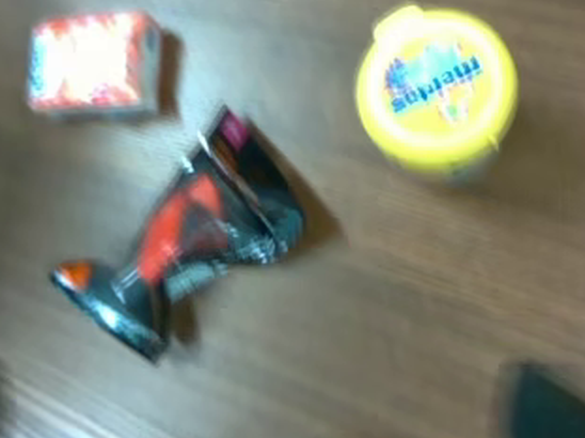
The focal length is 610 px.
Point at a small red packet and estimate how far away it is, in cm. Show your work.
Location: (93, 64)
Endpoints: (29, 64), (158, 64)
Size in the image = 158 − 29 = 129 px
Actual size ≈ 7.5 cm
Depth = focal length × actual size ÷ size in the image = 610 × 7.5 ÷ 129 = 35.5 cm
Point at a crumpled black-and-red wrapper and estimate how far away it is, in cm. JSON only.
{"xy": [183, 234], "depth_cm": 30.8}
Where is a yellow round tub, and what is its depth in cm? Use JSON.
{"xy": [437, 89], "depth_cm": 21.7}
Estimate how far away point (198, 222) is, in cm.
31.2
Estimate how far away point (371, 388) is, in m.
0.297
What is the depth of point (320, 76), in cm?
32.8
